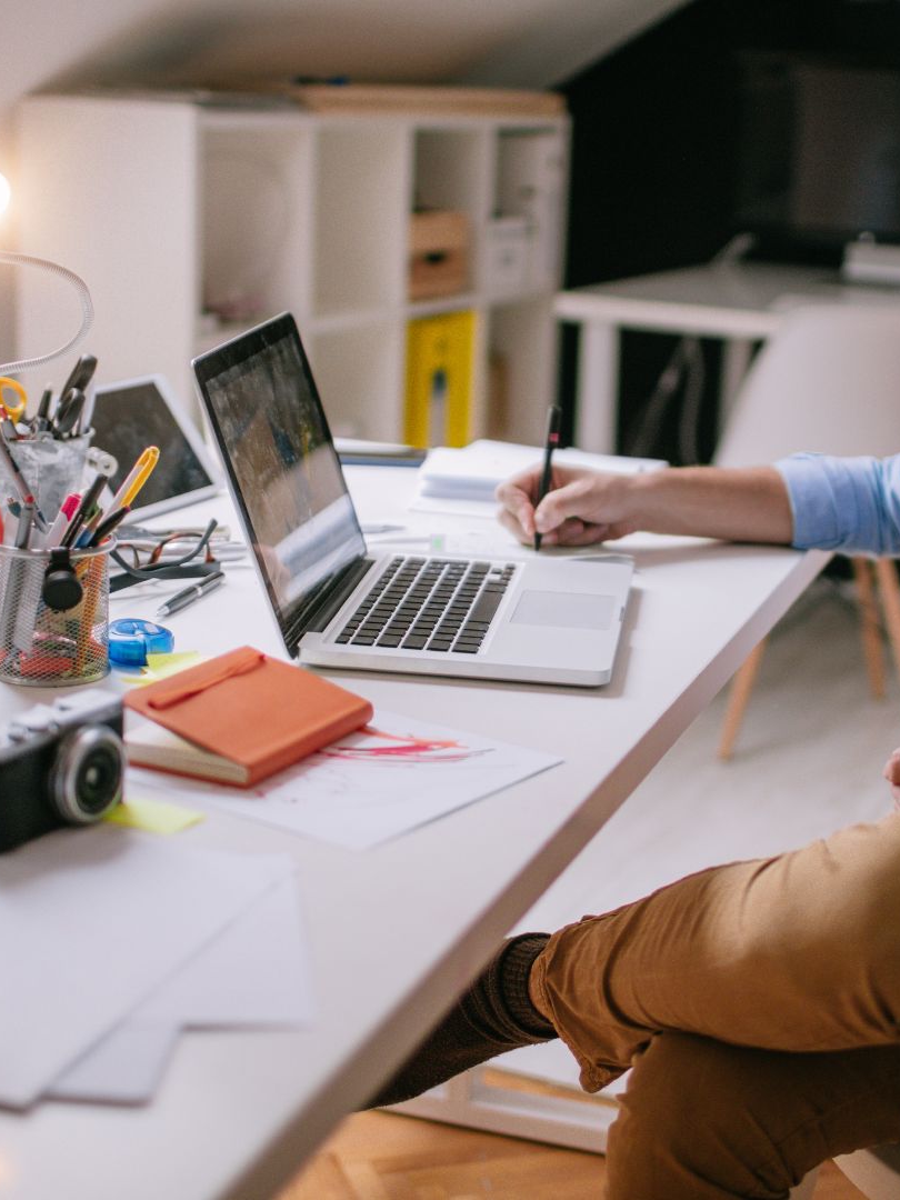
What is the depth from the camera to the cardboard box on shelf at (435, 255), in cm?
354.1
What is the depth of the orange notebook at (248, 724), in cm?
115.3
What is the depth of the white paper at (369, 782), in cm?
109.3
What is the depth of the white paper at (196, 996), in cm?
82.2
